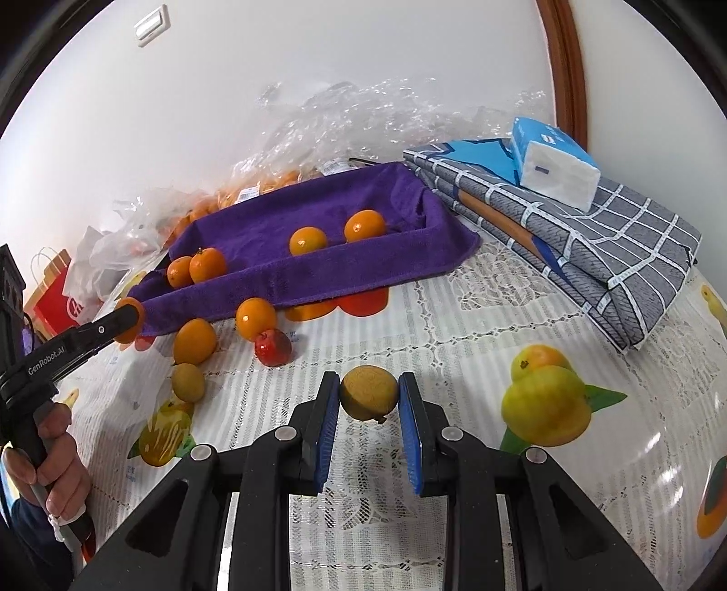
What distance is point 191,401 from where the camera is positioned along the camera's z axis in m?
0.159

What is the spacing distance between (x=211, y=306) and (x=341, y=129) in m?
0.370

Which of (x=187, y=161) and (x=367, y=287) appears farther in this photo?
(x=187, y=161)

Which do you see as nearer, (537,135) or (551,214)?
(551,214)

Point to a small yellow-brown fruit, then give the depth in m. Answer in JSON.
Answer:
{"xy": [369, 393], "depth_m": 0.107}

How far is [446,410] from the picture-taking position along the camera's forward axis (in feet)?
0.433

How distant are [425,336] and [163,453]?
19.6cm

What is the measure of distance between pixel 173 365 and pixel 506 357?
25.5 centimetres

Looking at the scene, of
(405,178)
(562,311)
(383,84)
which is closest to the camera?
(562,311)

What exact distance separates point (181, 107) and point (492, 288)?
648mm

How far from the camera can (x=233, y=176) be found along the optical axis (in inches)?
17.87

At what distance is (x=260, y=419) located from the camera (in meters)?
0.149

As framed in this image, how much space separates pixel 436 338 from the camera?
6.61 inches

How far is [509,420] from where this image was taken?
11.9cm

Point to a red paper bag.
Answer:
(54, 296)

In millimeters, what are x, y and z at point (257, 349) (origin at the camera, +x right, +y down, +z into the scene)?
(-72, 26, 170)

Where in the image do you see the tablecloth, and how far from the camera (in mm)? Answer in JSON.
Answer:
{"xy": [454, 318], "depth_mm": 176}

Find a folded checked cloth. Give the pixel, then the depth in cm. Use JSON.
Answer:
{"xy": [590, 246], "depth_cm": 13.5}

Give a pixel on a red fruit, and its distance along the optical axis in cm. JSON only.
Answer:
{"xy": [272, 348], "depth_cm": 16.9}

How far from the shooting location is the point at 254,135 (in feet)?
1.414

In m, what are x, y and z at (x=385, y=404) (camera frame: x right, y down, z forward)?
(0.007, 0.037, 0.106)

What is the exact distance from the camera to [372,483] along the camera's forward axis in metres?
0.110

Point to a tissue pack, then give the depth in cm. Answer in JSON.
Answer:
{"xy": [554, 164], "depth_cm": 20.5}
